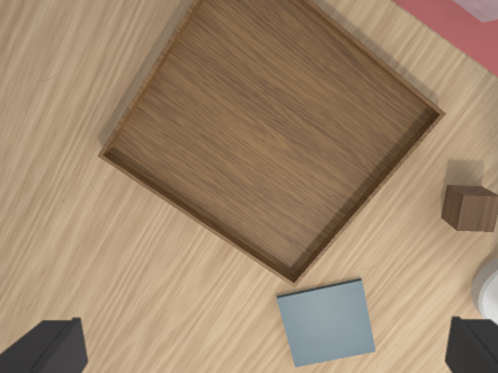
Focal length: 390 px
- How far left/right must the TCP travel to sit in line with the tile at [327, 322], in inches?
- Just about 3 inches right.
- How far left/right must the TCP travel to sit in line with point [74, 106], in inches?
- Just about 8 inches left.
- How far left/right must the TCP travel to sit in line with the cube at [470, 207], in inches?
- Just about 8 inches right.
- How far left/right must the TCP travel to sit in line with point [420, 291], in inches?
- Just about 7 inches right.
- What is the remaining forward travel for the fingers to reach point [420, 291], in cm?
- 32 centimetres ahead.
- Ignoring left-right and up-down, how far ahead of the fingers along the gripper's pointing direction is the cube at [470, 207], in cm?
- It's 28 centimetres.
